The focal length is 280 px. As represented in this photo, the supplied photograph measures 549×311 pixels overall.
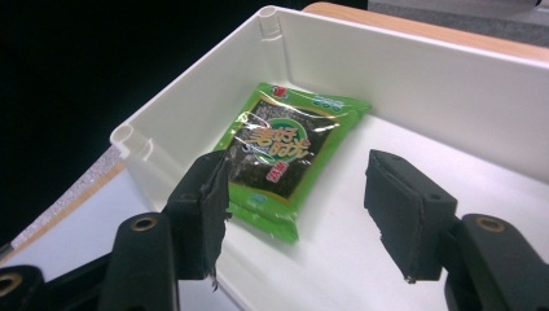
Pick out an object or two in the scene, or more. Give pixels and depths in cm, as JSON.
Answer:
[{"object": "top packet", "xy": [285, 152], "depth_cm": 24.1}]

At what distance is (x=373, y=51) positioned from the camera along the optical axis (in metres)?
0.225

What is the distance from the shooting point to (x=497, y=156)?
0.209 meters

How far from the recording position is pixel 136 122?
22.2 cm

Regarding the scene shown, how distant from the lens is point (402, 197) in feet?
0.253

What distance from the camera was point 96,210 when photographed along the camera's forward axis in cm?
27.7

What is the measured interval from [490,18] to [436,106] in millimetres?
1438

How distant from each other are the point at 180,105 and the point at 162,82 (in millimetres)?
846

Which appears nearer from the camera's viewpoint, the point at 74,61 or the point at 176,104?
the point at 176,104

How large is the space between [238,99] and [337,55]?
10.6cm

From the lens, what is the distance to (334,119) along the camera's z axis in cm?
24.6

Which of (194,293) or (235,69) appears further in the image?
(235,69)

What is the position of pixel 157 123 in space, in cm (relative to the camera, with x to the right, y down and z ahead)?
(-9.8, -2.6, 23.5)

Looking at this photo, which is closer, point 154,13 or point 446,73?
point 446,73

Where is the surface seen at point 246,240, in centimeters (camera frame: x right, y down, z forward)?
(-2.2, 6.8, 22.3)

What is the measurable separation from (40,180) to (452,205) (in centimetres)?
112.7

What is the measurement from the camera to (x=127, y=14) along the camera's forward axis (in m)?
0.828

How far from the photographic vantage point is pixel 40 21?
73.4cm
